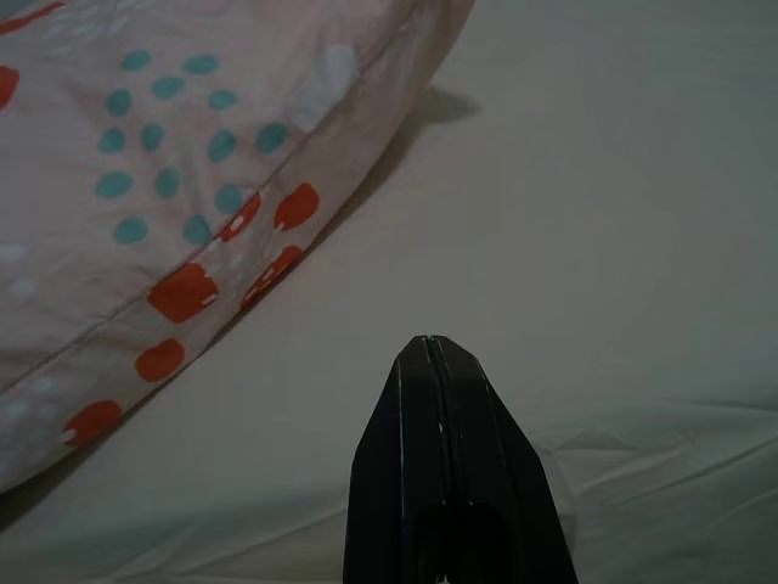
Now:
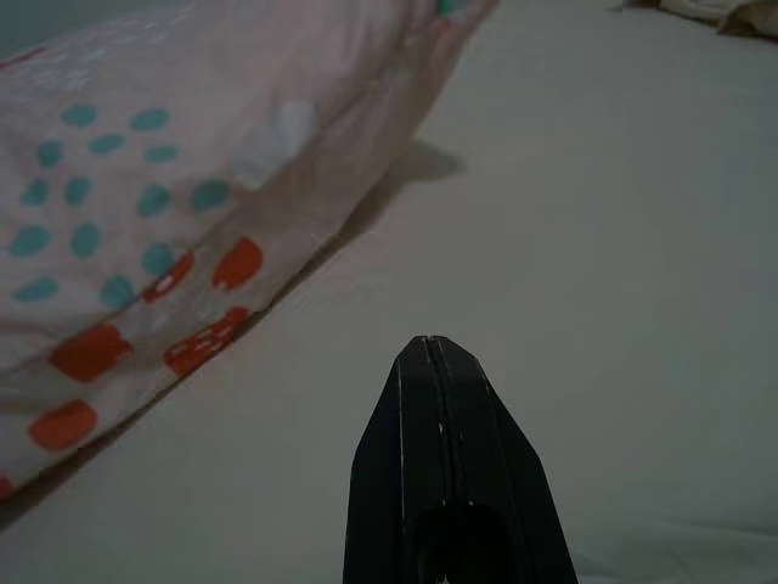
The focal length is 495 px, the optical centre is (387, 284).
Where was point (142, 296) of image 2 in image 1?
[219, 235]
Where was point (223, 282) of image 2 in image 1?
[281, 223]
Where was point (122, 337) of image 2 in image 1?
[206, 274]
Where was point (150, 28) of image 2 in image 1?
out of view
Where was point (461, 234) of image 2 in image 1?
[480, 170]
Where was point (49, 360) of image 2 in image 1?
[148, 298]
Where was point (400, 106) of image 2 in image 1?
[424, 49]
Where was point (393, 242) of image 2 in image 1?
[418, 182]
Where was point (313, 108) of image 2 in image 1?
[355, 52]
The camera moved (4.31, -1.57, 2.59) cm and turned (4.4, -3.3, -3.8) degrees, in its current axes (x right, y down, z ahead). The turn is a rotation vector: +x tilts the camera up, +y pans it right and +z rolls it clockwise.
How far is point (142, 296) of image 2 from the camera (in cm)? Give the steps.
Same point in image 1: (219, 235)
Lens distortion: small
Without the rotation = (219, 235) rotated by (-4.4, 3.3, 3.8) degrees = (253, 264)
Disparity in x = 253 - 142 = 111 px
Pixels from centre = 253 - 387 = -134 px
Depth = (focal length × move right - pixels from centre × move ahead) / disparity = (495 × 4.31 - (-134) × 2.59) / 111 = (2133.45 - (-347.06)) / 111 = 2480.51 / 111 = 22.3 cm
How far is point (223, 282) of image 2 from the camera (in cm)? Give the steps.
Same point in image 1: (281, 223)
Lens distortion: small
Without the rotation = (281, 223) rotated by (-4.4, 3.3, 3.8) degrees = (314, 256)
Disparity in x = 314 - 223 = 91 px
Pixels from centre = 314 - 387 = -73 px
Depth = (focal length × move right - pixels from centre × move ahead) / disparity = (495 × 4.31 - (-73) × 2.59) / 91 = (2133.45 - (-189.07)) / 91 = 2322.52 / 91 = 25.5 cm
